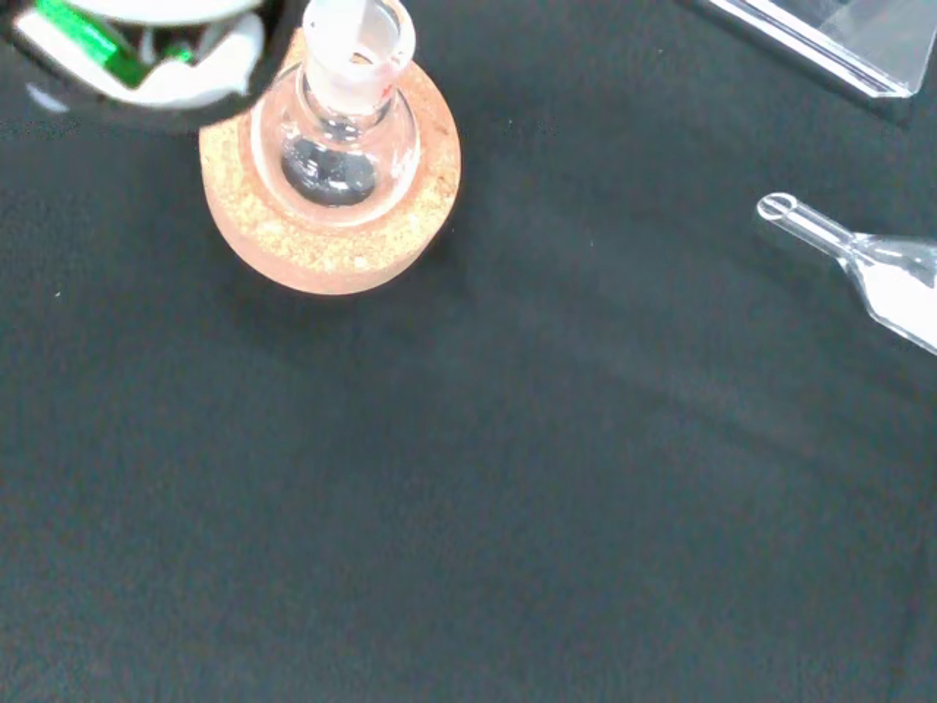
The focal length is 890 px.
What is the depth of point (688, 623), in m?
0.31
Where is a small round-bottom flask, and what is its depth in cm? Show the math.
Location: (333, 182)
Edge pixels: (251, 264), (416, 67)
Apparent size = √((416 − 251)² + (264 − 67)²) = 257 px
Real size ≈ 8.2 cm
Distance from the camera = focal length × real size / apparent size = 890 × 8.2 / 257 = 28.4 cm
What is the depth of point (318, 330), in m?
0.29
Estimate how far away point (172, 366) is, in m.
0.28
